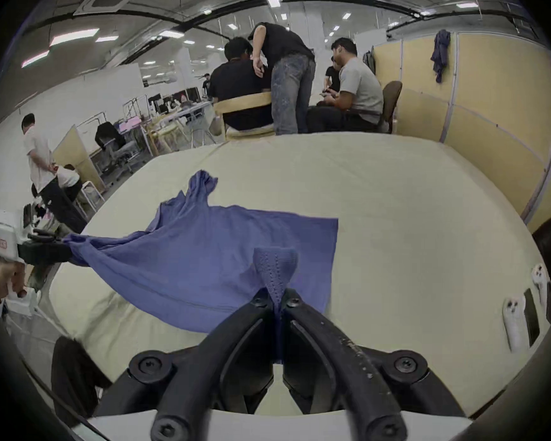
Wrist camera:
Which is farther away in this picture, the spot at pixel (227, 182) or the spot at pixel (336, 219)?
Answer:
spot at pixel (227, 182)
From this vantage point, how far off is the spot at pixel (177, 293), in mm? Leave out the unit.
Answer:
278
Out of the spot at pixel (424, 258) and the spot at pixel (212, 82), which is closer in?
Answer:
spot at pixel (424, 258)
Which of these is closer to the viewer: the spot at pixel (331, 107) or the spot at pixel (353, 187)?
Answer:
spot at pixel (353, 187)
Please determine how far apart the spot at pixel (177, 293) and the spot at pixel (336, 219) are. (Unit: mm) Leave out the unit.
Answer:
370
